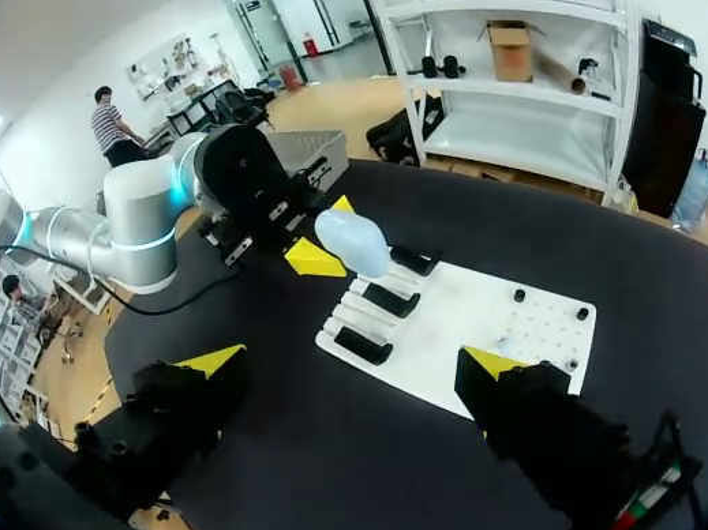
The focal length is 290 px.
**Question:** Looking at this photo, what's the depth of pixel (581, 263), in inches?
**Answer:** 10.9

**Question:** Find the distance between pixel (605, 217) and the camera. Measure in inches.
**Answer:** 11.7

**Question:** Do you think pixel (352, 60) or pixel (287, 356) is closer to the camera?
**Answer:** pixel (287, 356)

**Question:** Based on this photo, what's the distance between pixel (148, 83) and pixel (605, 217), in inches?
**Answer:** 176.0

**Question:** Between pixel (193, 357) and pixel (148, 83), how much farther out is the latter, in inches?
**Answer:** 84.0

**Question:** How far apart are pixel (502, 157) and pixel (581, 263) in real space, point to point, in inches?
**Answer:** 50.3

**Question:** Depth to pixel (502, 157), please. Measure in inches.
**Answer:** 51.5

**Question:** Between pixel (352, 60) and pixel (193, 357), what's the distance, in inches?
**Answer:** 159.0

